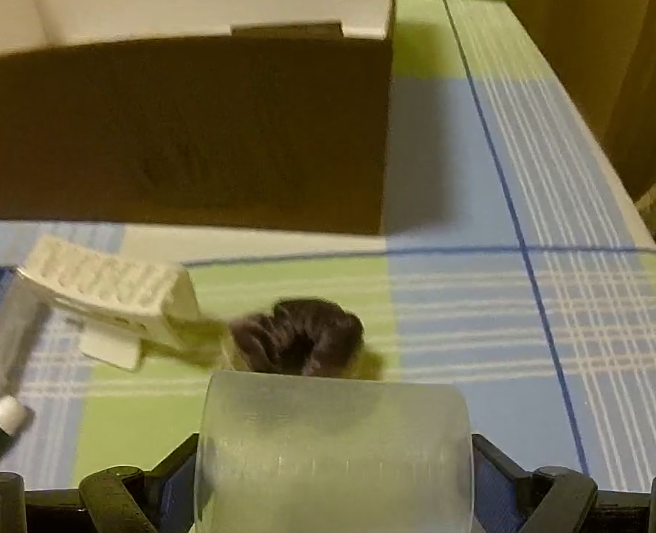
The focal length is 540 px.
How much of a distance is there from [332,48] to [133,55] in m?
0.086

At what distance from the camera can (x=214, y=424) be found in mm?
124

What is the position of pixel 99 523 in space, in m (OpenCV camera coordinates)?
(-0.035, 0.039, 0.073)

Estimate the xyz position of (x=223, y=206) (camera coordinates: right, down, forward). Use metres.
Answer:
(-0.055, -0.032, 0.288)

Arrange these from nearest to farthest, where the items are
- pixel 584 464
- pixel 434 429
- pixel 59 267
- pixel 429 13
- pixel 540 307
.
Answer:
pixel 434 429
pixel 584 464
pixel 59 267
pixel 540 307
pixel 429 13

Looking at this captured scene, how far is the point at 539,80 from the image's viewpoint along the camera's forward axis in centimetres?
39.9

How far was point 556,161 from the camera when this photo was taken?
1.101 ft

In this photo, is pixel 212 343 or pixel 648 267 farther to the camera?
pixel 648 267

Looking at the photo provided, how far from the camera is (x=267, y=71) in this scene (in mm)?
220

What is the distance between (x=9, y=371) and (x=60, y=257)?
0.221ft

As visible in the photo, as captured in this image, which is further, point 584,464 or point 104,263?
point 104,263

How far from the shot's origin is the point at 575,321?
0.849 ft

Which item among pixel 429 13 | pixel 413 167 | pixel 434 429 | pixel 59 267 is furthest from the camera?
pixel 429 13

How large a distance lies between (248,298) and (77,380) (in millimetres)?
95

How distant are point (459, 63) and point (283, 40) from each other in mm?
250

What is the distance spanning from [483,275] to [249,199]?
12.7cm

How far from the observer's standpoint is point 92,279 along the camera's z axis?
0.762 ft

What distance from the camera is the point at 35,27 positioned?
44.6 cm

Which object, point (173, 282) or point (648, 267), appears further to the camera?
point (648, 267)

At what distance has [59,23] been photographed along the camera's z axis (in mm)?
455

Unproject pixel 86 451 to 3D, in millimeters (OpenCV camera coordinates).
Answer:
(-109, 81, 221)

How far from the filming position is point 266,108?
0.774ft

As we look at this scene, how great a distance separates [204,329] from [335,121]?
11.6 centimetres
